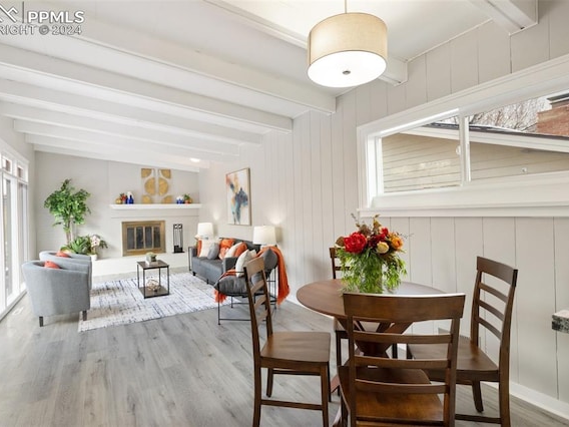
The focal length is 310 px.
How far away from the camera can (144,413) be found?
2036 millimetres

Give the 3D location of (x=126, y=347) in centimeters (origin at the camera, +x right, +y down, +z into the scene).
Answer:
(-159, 134, 306)

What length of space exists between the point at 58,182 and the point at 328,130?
6557 millimetres

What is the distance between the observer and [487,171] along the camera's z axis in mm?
2447

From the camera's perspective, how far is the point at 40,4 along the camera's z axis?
204 cm

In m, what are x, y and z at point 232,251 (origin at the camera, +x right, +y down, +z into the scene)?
(-0.87, 0.63, 5.18)

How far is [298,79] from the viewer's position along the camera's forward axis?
10.6 feet

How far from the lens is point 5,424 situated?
1934 mm

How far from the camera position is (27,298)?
197 inches

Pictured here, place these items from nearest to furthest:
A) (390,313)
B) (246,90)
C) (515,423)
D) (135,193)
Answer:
(390,313) → (515,423) → (246,90) → (135,193)

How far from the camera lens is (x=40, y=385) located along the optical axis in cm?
236

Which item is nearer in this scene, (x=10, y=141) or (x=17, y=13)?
(x=17, y=13)

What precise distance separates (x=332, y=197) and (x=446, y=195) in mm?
1382

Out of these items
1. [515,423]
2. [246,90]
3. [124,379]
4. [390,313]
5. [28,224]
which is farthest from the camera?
[28,224]

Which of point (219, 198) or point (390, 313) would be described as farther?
point (219, 198)

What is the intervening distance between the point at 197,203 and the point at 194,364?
6178 millimetres

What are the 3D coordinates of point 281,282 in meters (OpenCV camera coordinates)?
(-0.04, 0.96, 4.31)

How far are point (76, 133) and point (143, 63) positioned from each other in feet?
11.4

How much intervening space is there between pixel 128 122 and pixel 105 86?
1948mm

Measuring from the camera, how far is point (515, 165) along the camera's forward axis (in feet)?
7.57

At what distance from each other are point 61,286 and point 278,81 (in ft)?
11.4

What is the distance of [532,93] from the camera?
216 cm

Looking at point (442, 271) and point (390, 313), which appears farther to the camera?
point (442, 271)
